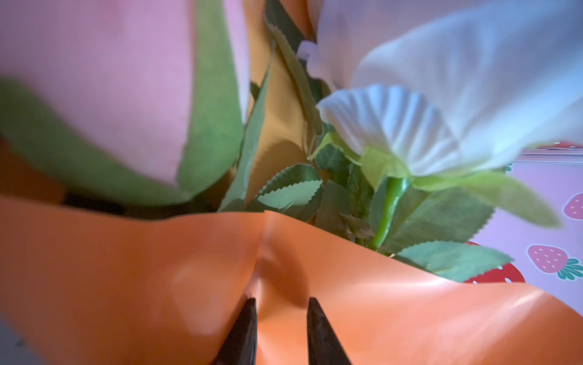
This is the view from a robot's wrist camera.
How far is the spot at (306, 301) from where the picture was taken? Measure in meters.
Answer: 0.099 m
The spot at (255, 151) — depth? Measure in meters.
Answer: 0.084 m
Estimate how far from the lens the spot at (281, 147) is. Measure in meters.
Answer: 0.097 m
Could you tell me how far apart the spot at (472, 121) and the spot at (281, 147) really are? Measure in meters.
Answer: 0.067 m
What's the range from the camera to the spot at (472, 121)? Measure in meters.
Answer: 0.048 m
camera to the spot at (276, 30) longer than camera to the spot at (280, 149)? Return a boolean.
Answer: False
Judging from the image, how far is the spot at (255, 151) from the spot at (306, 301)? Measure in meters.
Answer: 0.071 m
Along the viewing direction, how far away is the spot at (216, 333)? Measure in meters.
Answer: 0.078 m
